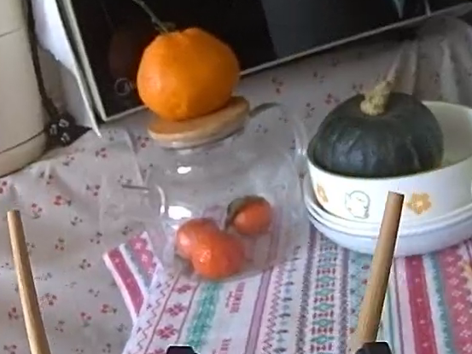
If you stood in front of the camera, facing it, which way, left or right, would you turn your head to look straight at the dark squash? Answer in JSON.
=> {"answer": "left"}
Would pulling the dark squash to the right bring it closer to the centre of the photo? Answer in JSON.
=> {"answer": "no"}
